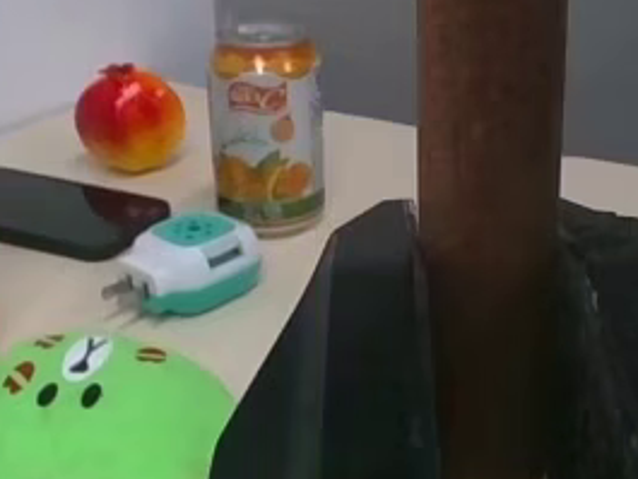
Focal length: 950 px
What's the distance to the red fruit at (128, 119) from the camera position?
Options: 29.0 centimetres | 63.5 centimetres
63.5 centimetres
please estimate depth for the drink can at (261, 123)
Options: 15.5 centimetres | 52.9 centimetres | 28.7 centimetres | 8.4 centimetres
52.9 centimetres
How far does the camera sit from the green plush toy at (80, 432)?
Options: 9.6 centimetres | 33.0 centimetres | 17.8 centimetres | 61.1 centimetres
33.0 centimetres
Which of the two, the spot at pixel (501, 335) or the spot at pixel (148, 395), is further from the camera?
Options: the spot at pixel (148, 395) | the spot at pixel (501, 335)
the spot at pixel (148, 395)
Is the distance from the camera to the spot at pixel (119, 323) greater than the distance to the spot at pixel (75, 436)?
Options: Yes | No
Yes
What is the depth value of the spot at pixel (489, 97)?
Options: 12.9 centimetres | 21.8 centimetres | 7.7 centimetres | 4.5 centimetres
7.7 centimetres
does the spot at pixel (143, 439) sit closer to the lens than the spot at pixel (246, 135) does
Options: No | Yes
Yes
